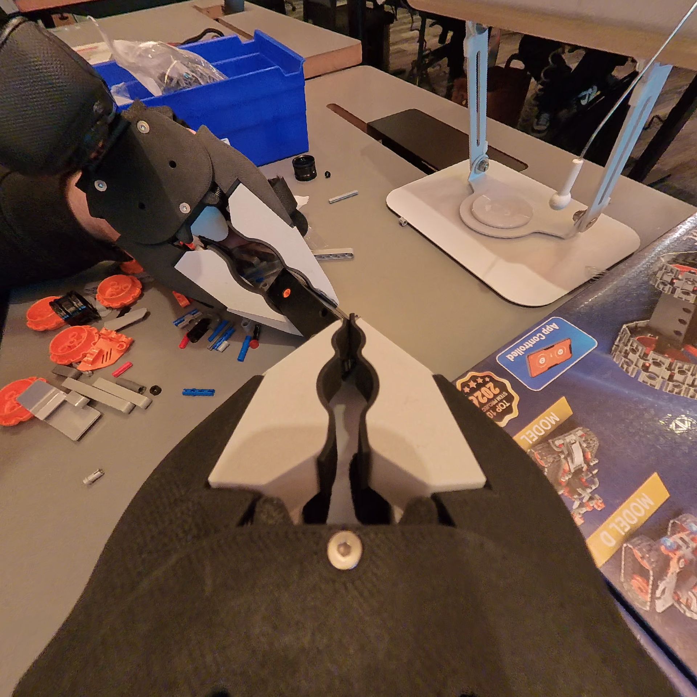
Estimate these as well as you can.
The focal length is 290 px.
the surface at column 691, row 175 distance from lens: 1.542 meters
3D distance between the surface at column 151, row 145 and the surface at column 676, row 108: 2.001 meters
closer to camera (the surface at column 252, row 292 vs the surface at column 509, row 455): The surface at column 509, row 455
